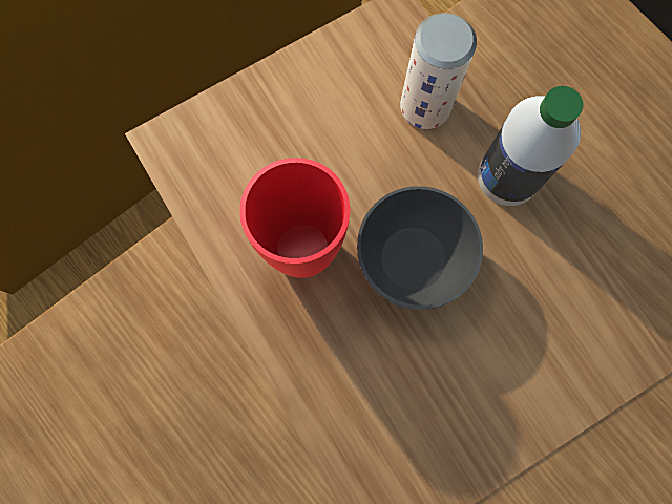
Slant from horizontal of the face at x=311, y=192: 84°
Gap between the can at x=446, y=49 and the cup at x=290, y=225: 0.13 metres
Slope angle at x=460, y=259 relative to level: 56°
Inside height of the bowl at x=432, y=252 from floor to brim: 0.05 metres
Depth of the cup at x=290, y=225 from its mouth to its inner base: 0.13 metres
